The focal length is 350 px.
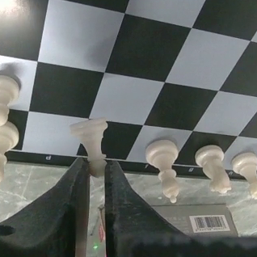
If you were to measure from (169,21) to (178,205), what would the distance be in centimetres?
19.1

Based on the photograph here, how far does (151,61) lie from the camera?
16.5 cm

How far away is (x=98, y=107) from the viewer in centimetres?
18.2

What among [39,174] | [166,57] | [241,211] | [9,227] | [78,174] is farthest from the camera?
[241,211]

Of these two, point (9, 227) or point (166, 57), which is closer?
point (9, 227)

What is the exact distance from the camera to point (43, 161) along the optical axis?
0.680ft

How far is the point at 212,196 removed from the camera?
0.302 m

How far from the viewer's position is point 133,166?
0.224 meters

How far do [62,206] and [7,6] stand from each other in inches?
3.42

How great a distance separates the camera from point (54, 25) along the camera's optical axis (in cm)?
14.3

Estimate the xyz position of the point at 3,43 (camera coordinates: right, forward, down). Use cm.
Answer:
(-5.3, 14.6, -3.6)

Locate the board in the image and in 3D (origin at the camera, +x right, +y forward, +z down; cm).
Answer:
(176, 31), at (2.1, 15.5, -4.3)

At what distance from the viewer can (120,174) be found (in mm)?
119

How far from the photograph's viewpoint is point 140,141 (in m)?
0.207

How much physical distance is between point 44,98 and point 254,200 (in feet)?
0.745

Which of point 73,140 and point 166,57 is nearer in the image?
point 166,57

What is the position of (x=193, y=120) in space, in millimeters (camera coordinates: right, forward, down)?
(37, 200, -5)

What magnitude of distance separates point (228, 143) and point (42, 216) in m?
0.162
